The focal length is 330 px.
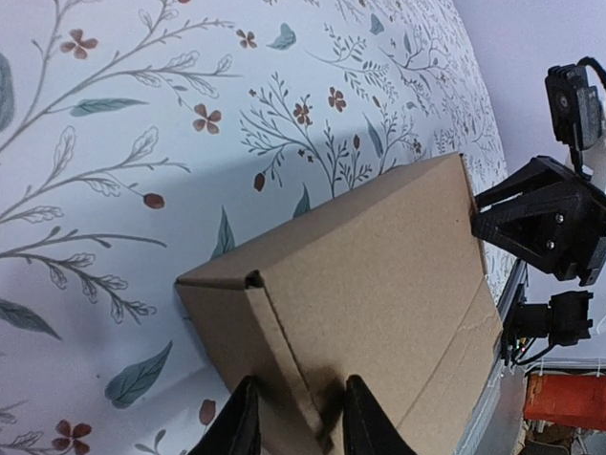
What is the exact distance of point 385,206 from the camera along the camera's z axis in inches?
4.79

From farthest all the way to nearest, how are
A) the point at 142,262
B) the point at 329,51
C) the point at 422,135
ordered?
the point at 422,135, the point at 329,51, the point at 142,262

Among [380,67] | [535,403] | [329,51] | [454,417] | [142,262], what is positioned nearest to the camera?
[142,262]

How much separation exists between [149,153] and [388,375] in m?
0.12

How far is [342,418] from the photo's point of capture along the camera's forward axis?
0.09 metres

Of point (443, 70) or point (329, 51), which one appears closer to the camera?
point (329, 51)

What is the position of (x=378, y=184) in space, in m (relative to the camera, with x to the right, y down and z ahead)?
(0.039, -0.022, 0.164)

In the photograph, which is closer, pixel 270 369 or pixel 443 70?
pixel 270 369

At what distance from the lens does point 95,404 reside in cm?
8.4

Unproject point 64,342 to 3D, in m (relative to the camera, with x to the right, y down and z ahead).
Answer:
(-0.076, 0.037, 0.081)

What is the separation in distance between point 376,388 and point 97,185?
0.392 ft

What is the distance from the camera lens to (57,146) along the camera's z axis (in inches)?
3.35

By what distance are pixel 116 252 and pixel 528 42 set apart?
783mm

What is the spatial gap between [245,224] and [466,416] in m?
0.17

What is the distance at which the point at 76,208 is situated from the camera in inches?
3.51

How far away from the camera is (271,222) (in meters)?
0.14

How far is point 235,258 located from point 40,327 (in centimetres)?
7.1

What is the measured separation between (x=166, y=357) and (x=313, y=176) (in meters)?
0.11

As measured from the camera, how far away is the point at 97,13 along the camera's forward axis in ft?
0.30

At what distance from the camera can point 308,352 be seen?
8.6 cm

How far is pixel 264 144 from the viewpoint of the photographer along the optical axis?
5.78 inches

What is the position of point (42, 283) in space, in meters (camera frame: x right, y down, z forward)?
(-0.082, 0.018, 0.079)

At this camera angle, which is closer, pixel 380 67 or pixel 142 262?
pixel 142 262
